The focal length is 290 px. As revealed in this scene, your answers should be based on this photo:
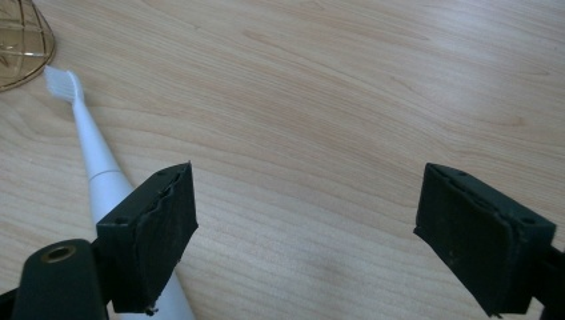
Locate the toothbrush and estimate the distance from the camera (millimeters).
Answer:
(100, 168), 140 millimeters

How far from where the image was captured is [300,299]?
0.139 meters

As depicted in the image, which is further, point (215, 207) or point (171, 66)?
point (171, 66)

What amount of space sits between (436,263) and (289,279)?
0.079m

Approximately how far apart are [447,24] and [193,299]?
288 millimetres

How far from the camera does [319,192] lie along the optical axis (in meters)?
0.166

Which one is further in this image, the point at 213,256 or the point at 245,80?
the point at 245,80

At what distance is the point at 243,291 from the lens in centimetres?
13.8

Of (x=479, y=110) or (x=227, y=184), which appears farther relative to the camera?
(x=479, y=110)

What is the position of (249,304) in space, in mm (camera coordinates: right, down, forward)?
(-15, 68, 136)

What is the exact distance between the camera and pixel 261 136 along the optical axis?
0.180m

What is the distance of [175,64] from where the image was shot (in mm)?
202

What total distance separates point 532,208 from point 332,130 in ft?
0.425

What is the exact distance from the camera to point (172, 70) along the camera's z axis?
0.652ft

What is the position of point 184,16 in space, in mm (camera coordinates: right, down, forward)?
(-76, -112, 226)

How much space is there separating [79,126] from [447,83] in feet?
0.808

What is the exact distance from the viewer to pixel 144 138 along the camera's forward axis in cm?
17.2

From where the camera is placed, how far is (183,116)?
18.2cm
